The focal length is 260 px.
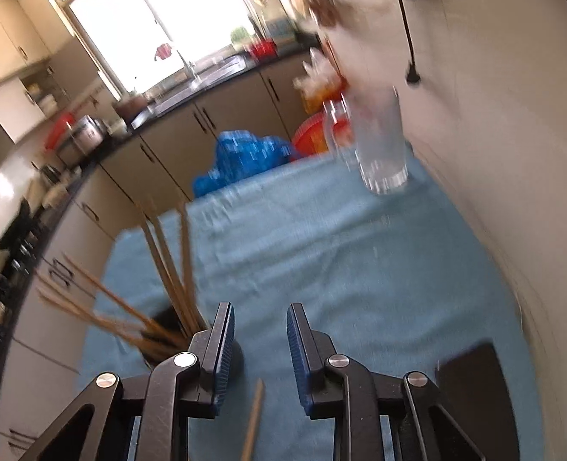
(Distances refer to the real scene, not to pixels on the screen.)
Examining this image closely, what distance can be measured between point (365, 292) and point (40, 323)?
44.84 inches

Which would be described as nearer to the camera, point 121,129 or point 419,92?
point 419,92

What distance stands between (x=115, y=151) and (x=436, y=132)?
1552 mm

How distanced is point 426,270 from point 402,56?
0.502 meters

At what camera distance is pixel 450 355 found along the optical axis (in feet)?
0.699

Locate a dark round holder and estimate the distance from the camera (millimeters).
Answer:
[167, 323], 255 millimeters

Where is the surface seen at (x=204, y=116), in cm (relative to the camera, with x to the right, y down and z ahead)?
(-40.2, -60.2, 124.0)

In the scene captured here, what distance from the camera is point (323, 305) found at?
1.014 feet

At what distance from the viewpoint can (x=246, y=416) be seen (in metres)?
0.240

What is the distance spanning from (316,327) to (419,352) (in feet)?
0.413

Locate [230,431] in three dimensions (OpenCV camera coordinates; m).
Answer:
(-0.055, 0.231, 0.230)

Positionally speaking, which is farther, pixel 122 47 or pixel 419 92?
pixel 122 47

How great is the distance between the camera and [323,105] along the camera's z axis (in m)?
1.024

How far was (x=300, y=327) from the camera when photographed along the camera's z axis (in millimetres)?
94

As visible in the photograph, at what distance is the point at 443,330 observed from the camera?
9.26 inches

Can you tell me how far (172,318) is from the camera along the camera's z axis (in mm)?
256

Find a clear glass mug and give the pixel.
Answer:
[380, 148]

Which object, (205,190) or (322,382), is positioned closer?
(322,382)

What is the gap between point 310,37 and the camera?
42.73 inches
